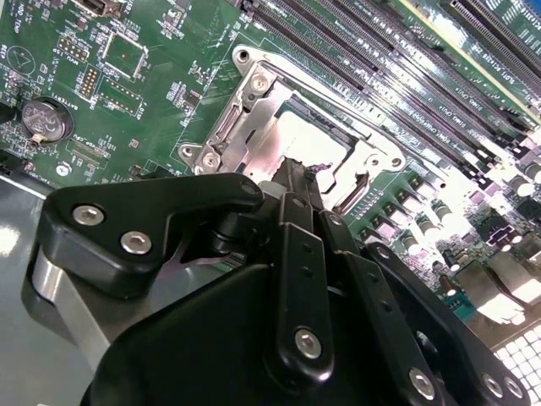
Query: Say whether the spot at pixel (476, 198) sits closer to the lens than the spot at pixel (256, 57) does.
[1] No
[2] Yes
Result: 1
Query: Say whether the spot at pixel (208, 45) sits closer to the lens than the spot at pixel (520, 331) does.
[1] Yes
[2] No
Result: 1
Query: Say whether the spot at pixel (425, 250) sits closer to the lens than the spot at pixel (68, 33) does.
[1] No
[2] Yes
Result: 1
Query: Estimate how far from the lens the spot at pixel (495, 98) is.
[1] 157 mm
[2] 106 mm
Result: 1
